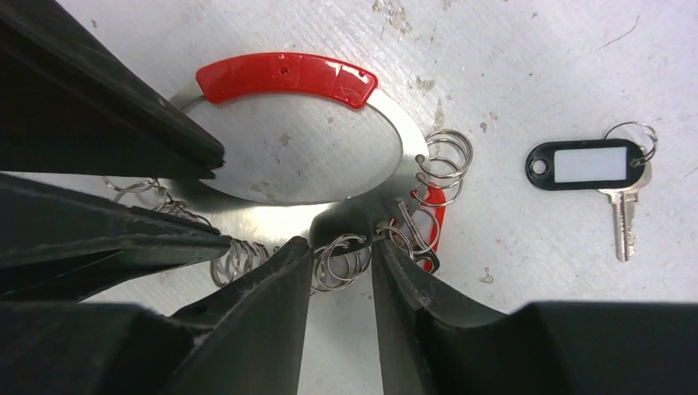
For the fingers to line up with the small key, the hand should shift 0.128 m right.
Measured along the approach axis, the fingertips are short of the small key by 0.021 m.
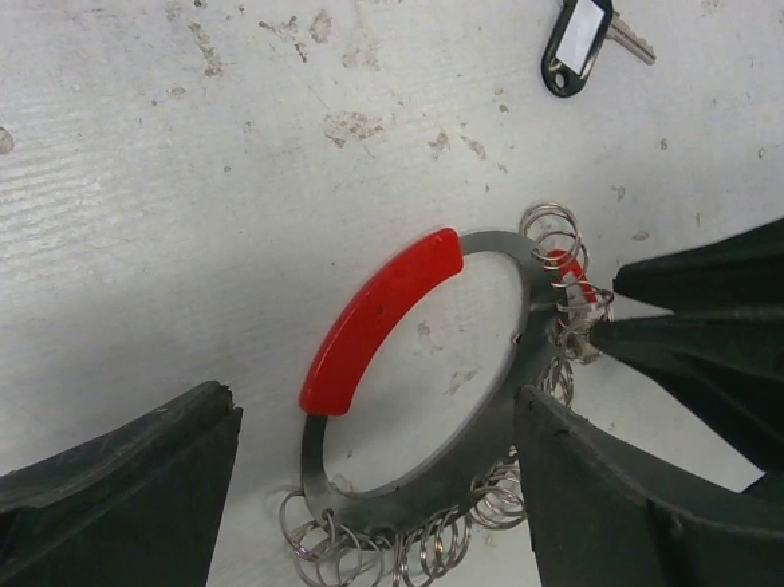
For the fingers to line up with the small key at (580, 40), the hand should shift 0.081 m right.
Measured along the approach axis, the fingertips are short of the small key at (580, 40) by 0.158 m.
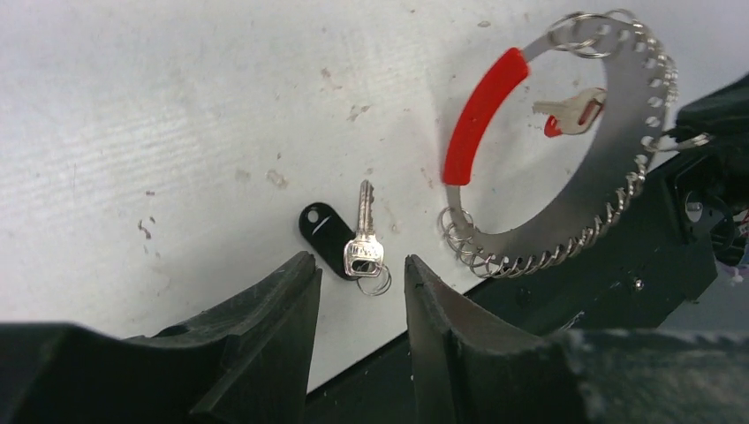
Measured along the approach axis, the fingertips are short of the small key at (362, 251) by 0.037 m.
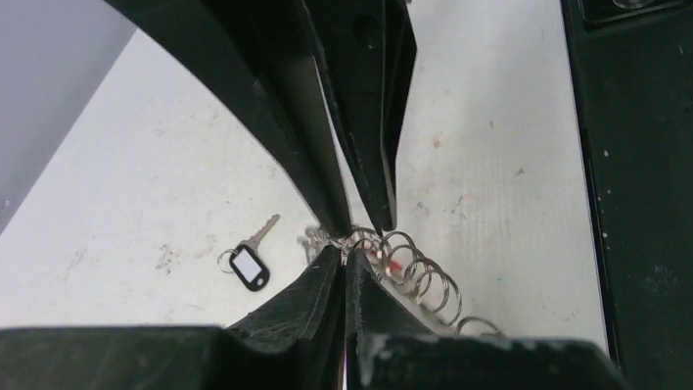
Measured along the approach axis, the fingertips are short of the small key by 0.095 m.
